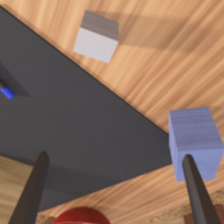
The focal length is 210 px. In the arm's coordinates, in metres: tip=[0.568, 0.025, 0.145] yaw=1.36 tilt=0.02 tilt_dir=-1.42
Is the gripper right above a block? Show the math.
Block: at (97, 37)
Where the gripper would land: (117, 64)
Offset right in the picture ≈ -0.014 m
Offset up in the picture ≈ 0.042 m
Picture right, in the arm's axes = (cos(yaw), sin(yaw)) = (cos(1.36), sin(1.36)) = (0.209, 0.978)
Picture up, in the arm's axes = (-sin(yaw), cos(yaw)) = (-0.978, 0.209)
Move = offset right · picture right + offset up · picture up = -0.014 · (0.209, 0.978) + 0.042 · (-0.978, 0.209) = (-0.044, -0.005) m
Target = tip + move = (0.568, 0.025) + (-0.044, -0.005) = (0.524, 0.020) m
Length of the move = √((-0.044)² + (-0.005)²) = 0.044 m
Lined up (within 0.02 m)? 0.044 ≥ 0.02, so no
